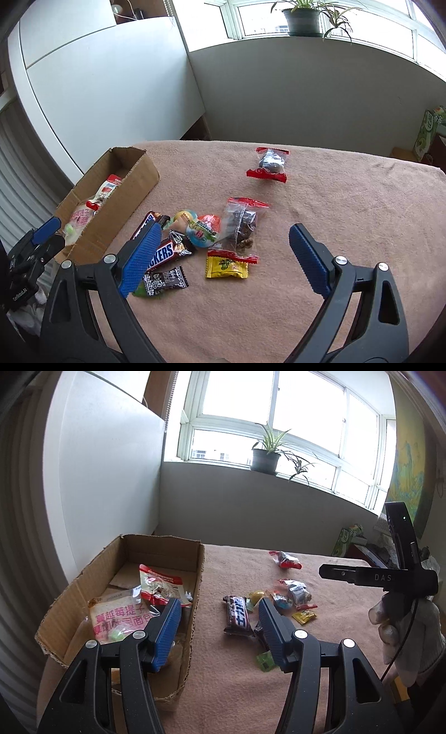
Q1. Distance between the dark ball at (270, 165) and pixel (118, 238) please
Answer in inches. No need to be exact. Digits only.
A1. 10

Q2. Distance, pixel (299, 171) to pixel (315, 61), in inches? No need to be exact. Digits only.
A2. 20

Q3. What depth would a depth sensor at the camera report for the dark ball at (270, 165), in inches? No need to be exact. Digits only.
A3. 9

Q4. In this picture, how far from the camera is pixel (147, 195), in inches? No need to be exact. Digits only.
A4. 11

